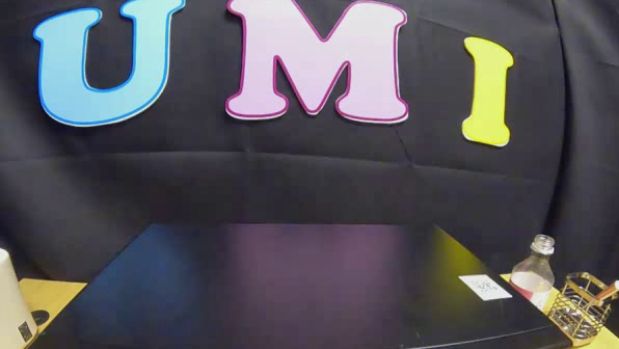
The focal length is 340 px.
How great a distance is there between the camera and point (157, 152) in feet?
1.951

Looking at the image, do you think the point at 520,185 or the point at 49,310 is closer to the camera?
the point at 49,310

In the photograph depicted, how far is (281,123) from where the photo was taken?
2.082 ft

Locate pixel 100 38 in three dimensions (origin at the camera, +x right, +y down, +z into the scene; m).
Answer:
(-0.395, -0.340, 0.538)

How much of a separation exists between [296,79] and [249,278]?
1.659ft

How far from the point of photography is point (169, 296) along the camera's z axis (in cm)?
18.4

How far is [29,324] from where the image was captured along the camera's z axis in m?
0.299

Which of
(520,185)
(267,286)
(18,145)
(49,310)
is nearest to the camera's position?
(267,286)

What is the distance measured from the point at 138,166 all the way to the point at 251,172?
0.218 m

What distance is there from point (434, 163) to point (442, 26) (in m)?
0.373

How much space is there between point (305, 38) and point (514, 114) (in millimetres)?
542

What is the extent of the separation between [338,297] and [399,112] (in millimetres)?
560

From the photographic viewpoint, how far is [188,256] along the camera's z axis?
24.3 centimetres

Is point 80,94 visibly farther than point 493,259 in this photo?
No

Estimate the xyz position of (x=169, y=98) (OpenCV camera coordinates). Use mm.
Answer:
(-252, -174, 587)

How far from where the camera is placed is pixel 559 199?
816 millimetres

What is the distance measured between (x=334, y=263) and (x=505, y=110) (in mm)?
728

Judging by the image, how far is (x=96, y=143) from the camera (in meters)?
0.565

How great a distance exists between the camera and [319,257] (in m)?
0.255

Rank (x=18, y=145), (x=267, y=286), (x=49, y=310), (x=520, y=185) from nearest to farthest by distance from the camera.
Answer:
(x=267, y=286) → (x=49, y=310) → (x=18, y=145) → (x=520, y=185)

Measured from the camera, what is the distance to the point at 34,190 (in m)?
0.540

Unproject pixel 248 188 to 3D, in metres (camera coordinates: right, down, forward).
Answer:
(-0.114, 0.029, 0.638)

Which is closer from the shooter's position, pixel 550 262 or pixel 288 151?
pixel 288 151
